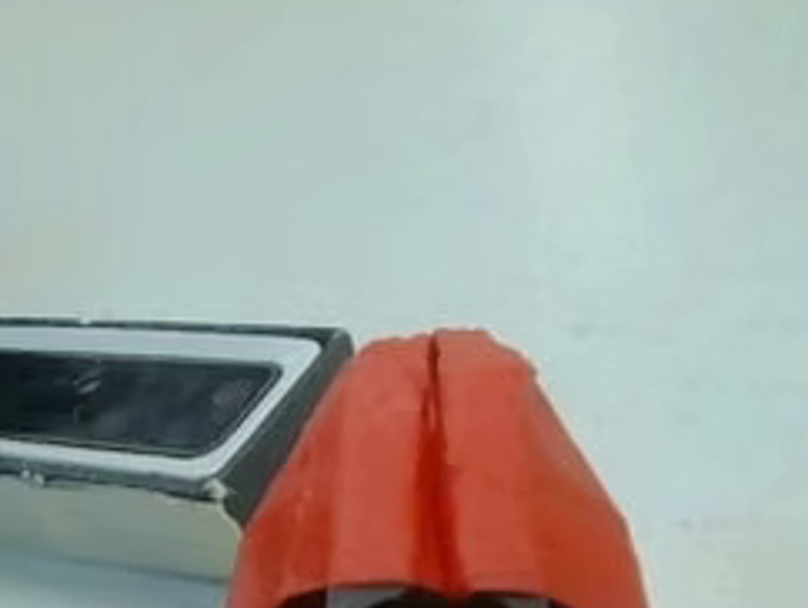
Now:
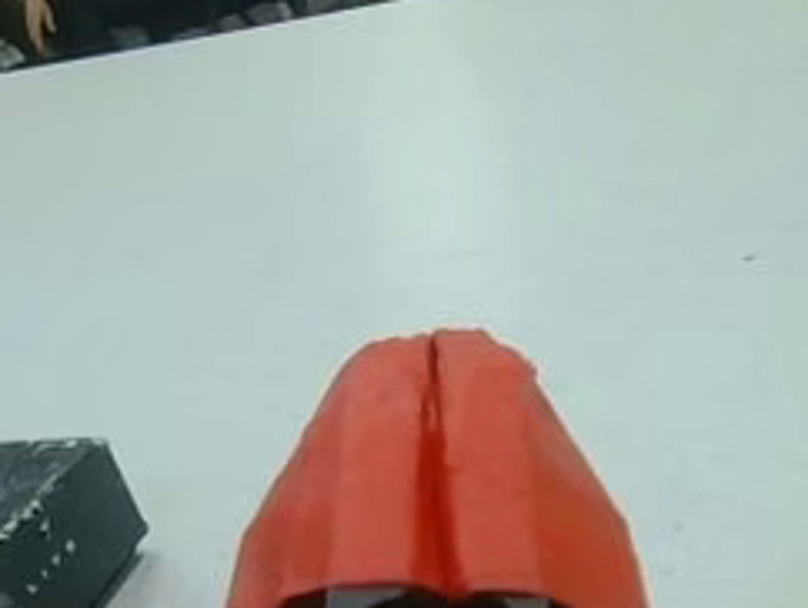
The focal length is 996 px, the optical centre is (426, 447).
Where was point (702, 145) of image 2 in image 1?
out of view
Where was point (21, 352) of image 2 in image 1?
[218, 210]
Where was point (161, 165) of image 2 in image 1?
[345, 28]
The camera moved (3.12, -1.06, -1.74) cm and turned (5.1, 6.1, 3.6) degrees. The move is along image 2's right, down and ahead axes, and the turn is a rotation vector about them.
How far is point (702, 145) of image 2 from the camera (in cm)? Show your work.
Same point in image 1: out of view, so can't triangulate
Depth: about 36.1 cm
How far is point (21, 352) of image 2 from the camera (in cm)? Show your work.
Same point in image 1: (218, 210)
Lens distortion: small
With the camera's turn undone = (218, 210) rotated by (-5.1, -6.1, -3.6) degrees = (97, 313)
Shift in x = 97 - 21 = 76 px
Pixels from centre = 97 - 426 = -329 px
Depth = (focal length * move right - pixels from centre * move ahead) / shift = (996 * 3.12 - (-329) * (-1.74)) / 76 = (3107.52 - 572.46) / 76 = 2535.06 / 76 = 33.4 cm
